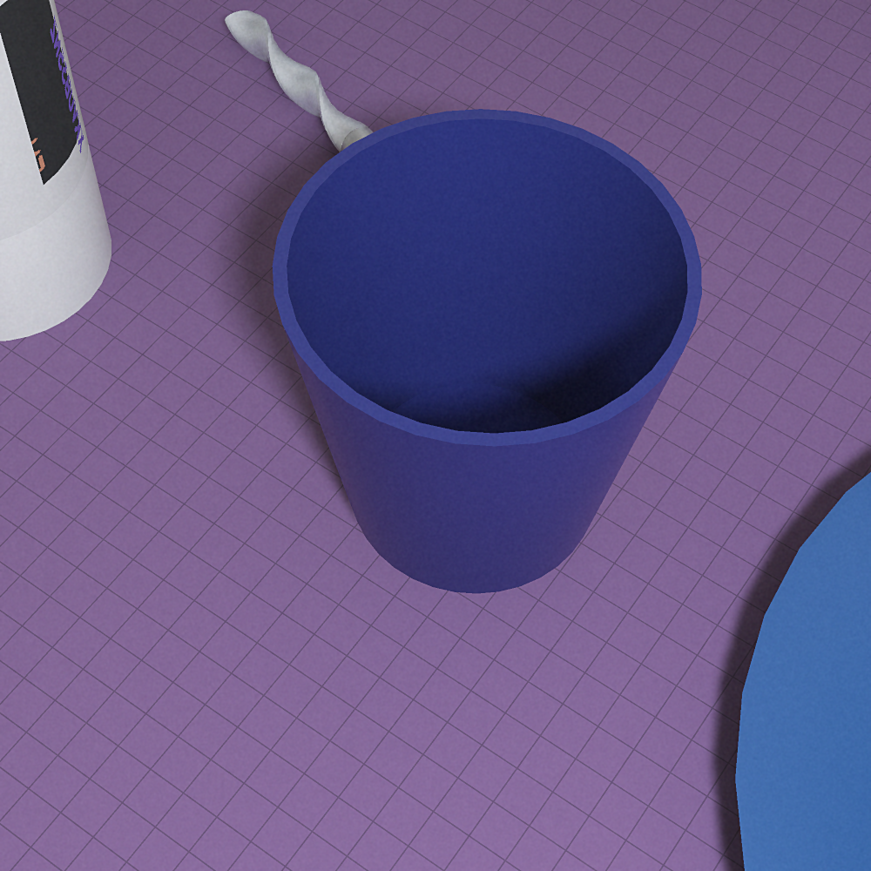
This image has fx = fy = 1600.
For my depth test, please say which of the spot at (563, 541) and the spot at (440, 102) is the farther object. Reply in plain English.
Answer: Measured from the camera, the farther of the spot at (563, 541) and the spot at (440, 102) is the spot at (440, 102).
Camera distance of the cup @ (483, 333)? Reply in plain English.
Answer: In this image, the depth of the cup @ (483, 333) is roughly 409 millimeters.
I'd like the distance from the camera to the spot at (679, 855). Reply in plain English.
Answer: The spot at (679, 855) lies at roughly 359 millimeters from the camera.
